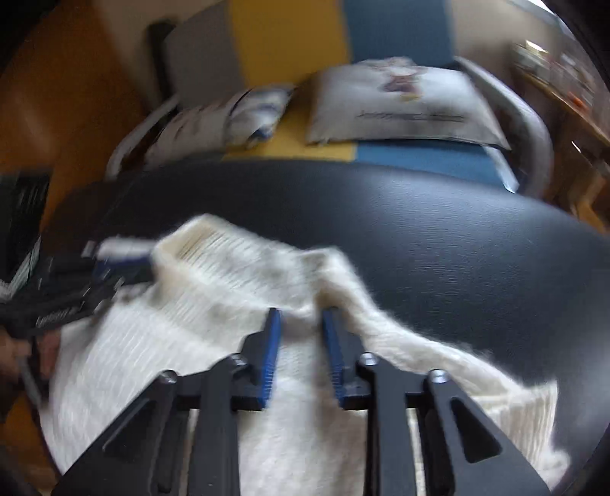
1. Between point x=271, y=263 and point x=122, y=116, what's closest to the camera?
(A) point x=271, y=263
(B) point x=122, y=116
A
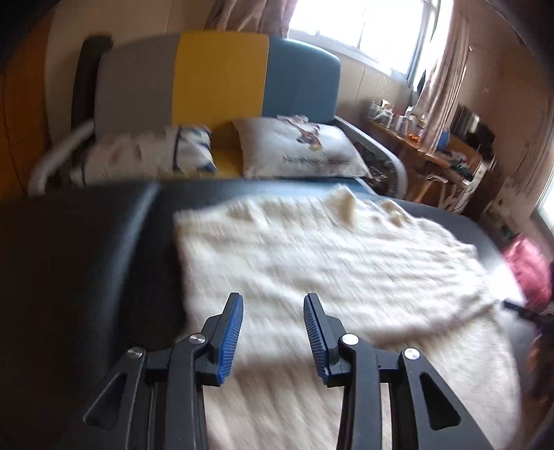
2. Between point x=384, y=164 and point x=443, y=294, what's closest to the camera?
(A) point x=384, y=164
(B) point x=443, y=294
B
